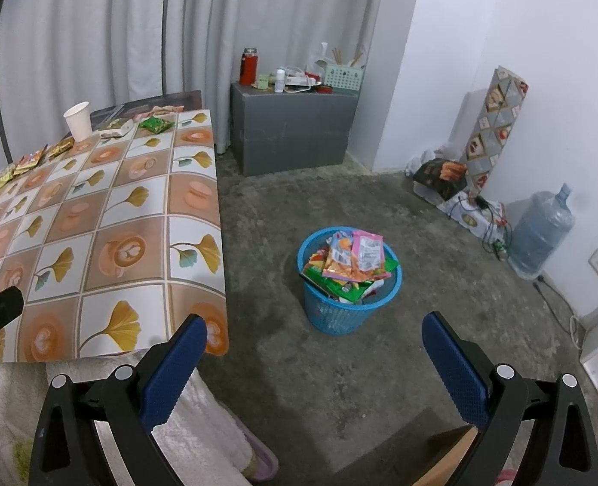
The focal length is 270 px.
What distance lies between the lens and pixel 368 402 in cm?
54.0

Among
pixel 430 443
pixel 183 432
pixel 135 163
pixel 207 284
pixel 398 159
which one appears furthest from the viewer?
pixel 398 159

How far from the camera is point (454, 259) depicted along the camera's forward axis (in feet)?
3.122

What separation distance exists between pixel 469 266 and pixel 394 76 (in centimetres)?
93.9

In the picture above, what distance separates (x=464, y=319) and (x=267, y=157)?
1.039 metres

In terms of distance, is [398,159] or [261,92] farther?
[398,159]

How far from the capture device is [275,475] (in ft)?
1.317

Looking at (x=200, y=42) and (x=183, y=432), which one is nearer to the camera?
(x=183, y=432)

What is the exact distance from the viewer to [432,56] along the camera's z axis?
972 mm

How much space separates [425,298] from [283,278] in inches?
18.52

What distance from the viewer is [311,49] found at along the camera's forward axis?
1.188 metres

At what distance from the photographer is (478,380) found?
5.7 cm

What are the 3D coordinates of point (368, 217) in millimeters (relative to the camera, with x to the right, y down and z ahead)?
(286, -107, 1069)

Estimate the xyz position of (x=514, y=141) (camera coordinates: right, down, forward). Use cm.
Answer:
(114.0, -55.4, 99.3)

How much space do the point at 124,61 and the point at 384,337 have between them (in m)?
1.484

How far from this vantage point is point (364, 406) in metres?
0.533

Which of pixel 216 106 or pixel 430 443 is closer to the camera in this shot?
pixel 430 443

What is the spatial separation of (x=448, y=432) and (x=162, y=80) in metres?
1.647

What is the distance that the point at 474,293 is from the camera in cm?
83.5

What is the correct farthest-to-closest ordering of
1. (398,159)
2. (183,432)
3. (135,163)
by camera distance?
(398,159)
(135,163)
(183,432)

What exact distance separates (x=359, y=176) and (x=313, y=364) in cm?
99.7

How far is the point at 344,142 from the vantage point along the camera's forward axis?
4.254 feet

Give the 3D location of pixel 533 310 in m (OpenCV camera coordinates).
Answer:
(1.022, 0.294, 0.796)
